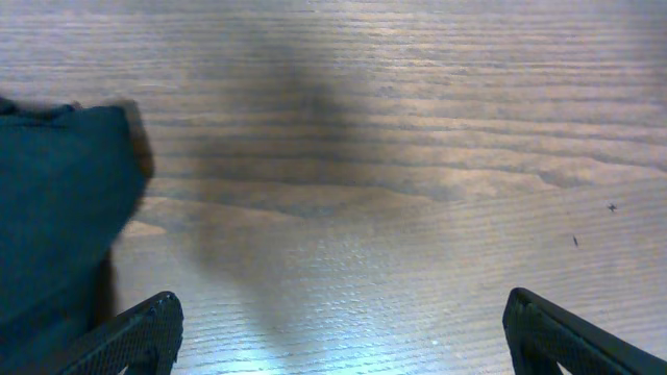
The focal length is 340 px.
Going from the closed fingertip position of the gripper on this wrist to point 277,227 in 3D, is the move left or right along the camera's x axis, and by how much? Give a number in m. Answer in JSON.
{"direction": "left", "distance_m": 0.033}

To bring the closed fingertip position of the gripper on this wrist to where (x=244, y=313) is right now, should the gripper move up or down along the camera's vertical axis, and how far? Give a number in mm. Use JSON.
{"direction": "down", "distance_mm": 36}

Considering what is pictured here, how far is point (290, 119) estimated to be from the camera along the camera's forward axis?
0.212m

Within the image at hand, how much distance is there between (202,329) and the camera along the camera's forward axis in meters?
0.184

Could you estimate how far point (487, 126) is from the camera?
0.229 meters

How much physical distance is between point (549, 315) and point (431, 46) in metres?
0.205

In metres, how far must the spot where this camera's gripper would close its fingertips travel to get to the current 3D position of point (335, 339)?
0.110

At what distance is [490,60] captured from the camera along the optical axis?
23.9 centimetres

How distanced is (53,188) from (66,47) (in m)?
0.101

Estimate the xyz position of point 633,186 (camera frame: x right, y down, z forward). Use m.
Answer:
(0.208, -0.001, 0.235)

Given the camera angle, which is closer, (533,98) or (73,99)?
(73,99)

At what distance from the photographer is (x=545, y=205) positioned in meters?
0.224

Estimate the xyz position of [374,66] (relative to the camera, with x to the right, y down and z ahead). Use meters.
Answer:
(0.026, -0.082, 0.227)

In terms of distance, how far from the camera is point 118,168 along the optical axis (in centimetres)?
17.6

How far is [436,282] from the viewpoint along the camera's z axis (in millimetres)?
205

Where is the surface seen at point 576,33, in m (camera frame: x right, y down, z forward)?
(0.182, -0.117, 0.253)

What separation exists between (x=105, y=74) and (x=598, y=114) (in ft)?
1.092

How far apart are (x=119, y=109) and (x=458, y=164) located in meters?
0.202

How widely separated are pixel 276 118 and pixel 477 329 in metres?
0.178

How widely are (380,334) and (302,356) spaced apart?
1.81 inches

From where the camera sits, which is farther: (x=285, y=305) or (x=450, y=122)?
(x=450, y=122)

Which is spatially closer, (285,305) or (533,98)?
(285,305)

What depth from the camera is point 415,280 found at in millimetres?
203

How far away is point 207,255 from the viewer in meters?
0.191

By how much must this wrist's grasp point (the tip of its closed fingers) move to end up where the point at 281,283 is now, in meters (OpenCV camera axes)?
(-0.030, 0.021, 0.098)

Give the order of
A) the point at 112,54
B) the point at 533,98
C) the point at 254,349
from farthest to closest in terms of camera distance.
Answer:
the point at 533,98 → the point at 112,54 → the point at 254,349

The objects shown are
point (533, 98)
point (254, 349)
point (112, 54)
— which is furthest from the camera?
point (533, 98)
